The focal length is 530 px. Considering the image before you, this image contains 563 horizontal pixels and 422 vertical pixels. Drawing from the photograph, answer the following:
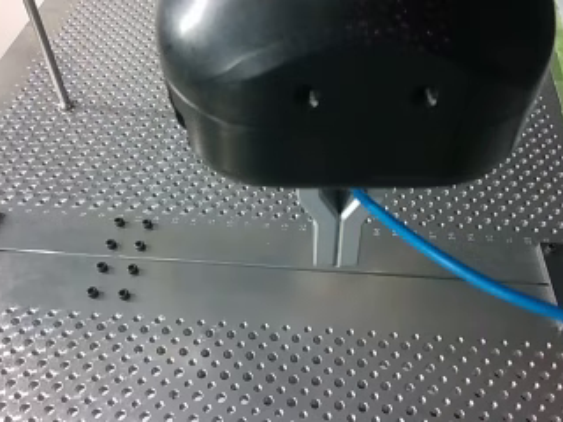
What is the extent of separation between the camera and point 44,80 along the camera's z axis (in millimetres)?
758

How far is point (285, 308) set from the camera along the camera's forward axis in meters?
0.508

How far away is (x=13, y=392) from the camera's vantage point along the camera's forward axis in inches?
17.89

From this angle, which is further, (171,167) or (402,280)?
(171,167)

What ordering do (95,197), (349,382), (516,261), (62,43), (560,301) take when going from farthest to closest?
(62,43)
(95,197)
(516,261)
(560,301)
(349,382)

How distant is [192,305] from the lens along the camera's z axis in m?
0.512

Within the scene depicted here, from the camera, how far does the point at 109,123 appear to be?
69.4 centimetres

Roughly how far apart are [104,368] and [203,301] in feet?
0.342

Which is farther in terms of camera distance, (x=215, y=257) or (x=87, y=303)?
(x=215, y=257)

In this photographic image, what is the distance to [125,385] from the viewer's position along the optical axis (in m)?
0.458

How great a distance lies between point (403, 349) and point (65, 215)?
0.382m

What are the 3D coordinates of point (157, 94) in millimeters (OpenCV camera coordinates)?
(-168, -159, 738)

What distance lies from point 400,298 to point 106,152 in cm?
39.1

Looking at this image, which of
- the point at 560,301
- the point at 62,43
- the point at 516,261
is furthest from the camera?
the point at 62,43

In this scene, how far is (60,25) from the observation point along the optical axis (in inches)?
33.65

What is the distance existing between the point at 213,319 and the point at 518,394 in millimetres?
277

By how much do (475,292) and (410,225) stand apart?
101 mm

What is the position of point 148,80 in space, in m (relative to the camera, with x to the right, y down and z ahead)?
(-0.185, -0.183, 0.759)

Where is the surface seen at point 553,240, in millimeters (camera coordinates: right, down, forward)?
(290, 31, 564)

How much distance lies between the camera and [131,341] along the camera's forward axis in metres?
0.486

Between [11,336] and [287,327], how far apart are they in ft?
0.822

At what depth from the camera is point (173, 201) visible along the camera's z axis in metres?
0.603

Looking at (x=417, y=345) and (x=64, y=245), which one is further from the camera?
(x=64, y=245)
